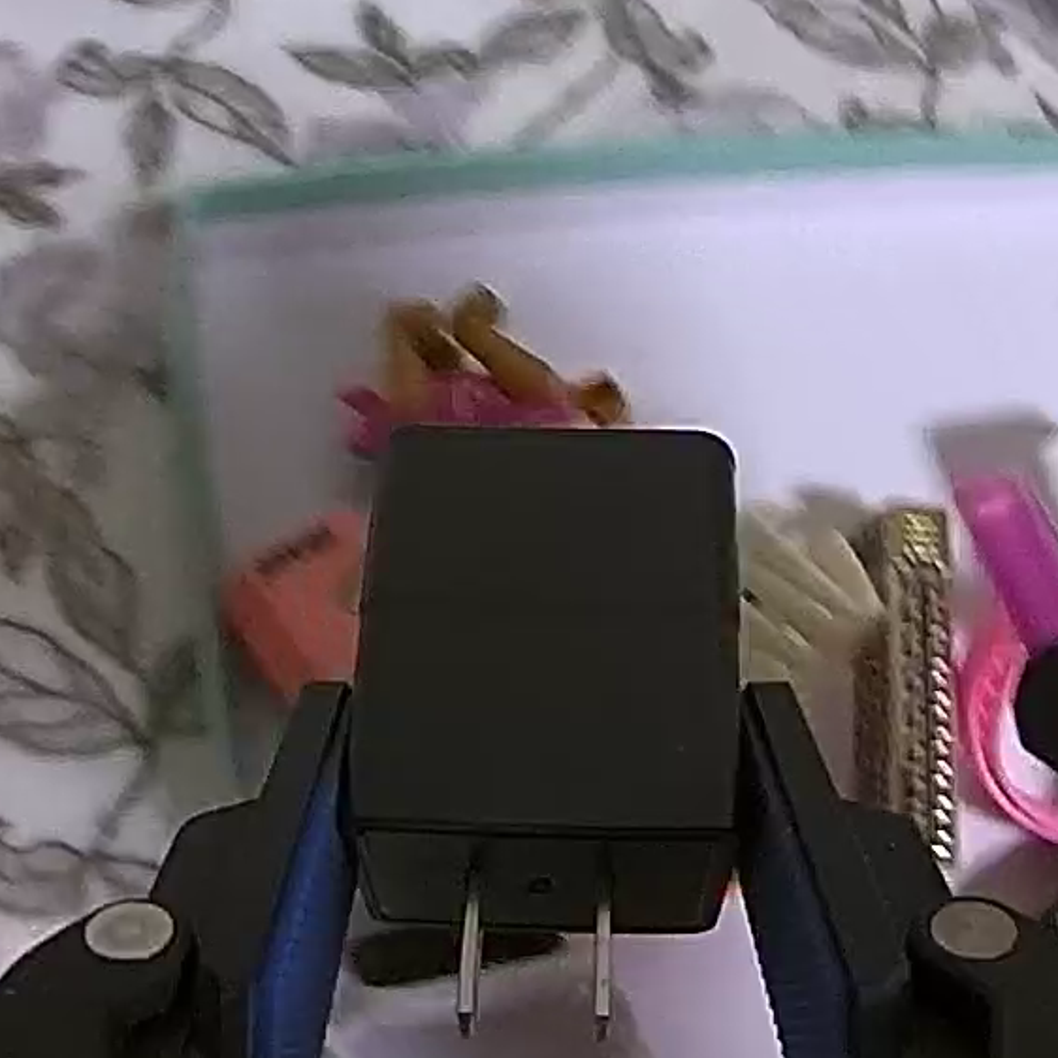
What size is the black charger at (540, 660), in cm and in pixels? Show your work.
Actual size ≈ 5.9 cm
Edges: (540, 428), (540, 947)
Apparent size = 947 - 428 = 519 px
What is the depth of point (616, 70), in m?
0.313
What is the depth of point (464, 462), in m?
0.132
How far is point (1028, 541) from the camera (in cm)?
19.2
